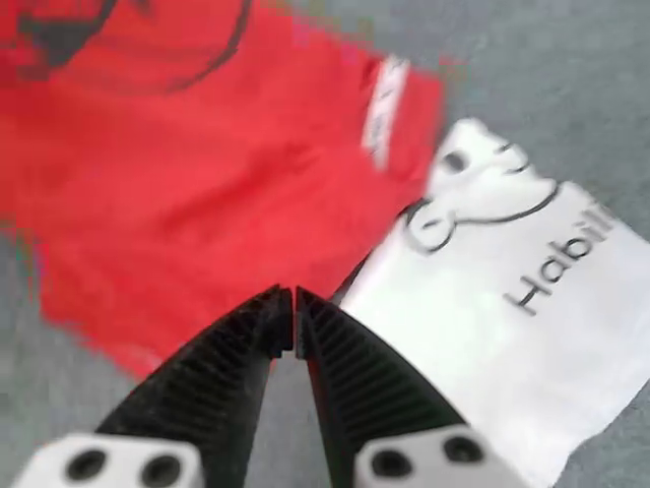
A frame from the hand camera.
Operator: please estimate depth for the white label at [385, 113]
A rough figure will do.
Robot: 22 cm
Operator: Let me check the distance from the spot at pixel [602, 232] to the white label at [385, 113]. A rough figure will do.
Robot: 12 cm
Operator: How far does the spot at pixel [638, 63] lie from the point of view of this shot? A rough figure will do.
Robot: 23 cm
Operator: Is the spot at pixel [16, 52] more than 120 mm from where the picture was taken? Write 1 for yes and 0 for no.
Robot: 1
